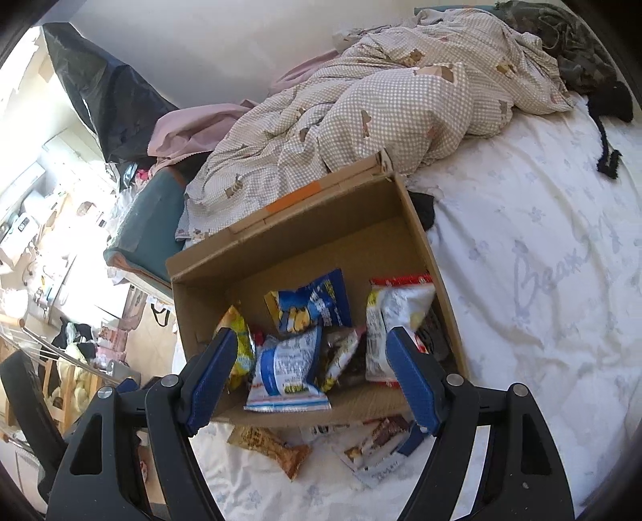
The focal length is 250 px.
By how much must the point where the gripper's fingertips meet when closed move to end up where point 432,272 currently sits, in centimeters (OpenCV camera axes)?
(9.2, -3.2, 4.4)

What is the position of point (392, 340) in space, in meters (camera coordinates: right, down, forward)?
(0.037, 0.034, 0.106)

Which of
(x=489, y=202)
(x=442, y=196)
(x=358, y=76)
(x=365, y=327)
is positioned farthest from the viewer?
(x=358, y=76)

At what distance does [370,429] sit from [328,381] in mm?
75

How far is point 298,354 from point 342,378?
0.068 metres

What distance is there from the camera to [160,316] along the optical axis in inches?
50.49

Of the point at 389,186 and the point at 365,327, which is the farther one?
the point at 365,327

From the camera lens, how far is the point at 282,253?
29.9 centimetres

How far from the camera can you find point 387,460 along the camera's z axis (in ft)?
0.594

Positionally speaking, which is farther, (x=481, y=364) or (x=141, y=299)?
(x=141, y=299)

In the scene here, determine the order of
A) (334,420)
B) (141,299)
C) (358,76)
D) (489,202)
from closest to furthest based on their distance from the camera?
(334,420)
(489,202)
(358,76)
(141,299)

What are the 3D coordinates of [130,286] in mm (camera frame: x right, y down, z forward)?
(-2113, 231, 2333)

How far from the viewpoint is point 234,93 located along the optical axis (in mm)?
1221

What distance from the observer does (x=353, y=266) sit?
0.291m

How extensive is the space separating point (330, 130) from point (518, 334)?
1.377 ft

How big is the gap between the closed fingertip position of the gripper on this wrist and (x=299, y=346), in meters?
0.133

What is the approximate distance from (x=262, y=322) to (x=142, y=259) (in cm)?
42.7

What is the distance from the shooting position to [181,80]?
1.064m

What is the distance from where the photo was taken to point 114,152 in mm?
708

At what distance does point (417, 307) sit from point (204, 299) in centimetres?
26.5

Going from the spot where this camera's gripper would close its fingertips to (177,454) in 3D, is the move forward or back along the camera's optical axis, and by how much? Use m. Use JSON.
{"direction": "back", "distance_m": 0.086}

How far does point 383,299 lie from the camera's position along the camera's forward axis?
208mm

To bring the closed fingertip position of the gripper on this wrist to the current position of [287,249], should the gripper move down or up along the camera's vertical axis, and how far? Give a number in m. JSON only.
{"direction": "up", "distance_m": 0.057}

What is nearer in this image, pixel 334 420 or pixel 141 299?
pixel 334 420

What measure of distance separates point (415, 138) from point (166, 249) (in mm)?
673

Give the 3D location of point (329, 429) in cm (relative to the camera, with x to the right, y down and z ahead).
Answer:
(2.1, 18.3, 23.5)

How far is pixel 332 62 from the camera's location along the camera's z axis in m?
0.518
